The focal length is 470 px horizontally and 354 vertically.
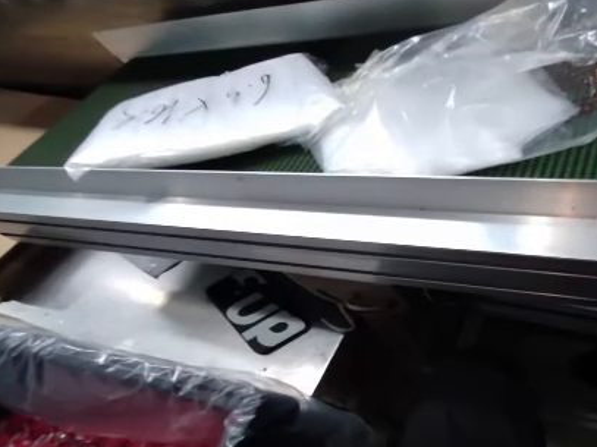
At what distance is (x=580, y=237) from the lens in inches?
9.22

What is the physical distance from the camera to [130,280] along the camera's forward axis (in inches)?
30.18

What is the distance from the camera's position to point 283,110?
0.44 m

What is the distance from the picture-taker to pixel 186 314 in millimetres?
687

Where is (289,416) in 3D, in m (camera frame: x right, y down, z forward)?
(-0.009, 0.210, 0.374)

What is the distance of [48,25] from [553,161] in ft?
2.84

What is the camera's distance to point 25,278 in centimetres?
82.8

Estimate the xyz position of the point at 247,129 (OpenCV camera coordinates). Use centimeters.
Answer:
(-3.5, -10.0, 44.1)

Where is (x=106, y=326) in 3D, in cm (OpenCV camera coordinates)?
(-25.2, 19.4, 72.2)

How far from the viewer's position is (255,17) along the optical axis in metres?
0.65

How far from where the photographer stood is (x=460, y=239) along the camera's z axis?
262 mm

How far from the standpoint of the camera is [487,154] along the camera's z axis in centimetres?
31.6

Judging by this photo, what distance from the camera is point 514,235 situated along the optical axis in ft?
0.82
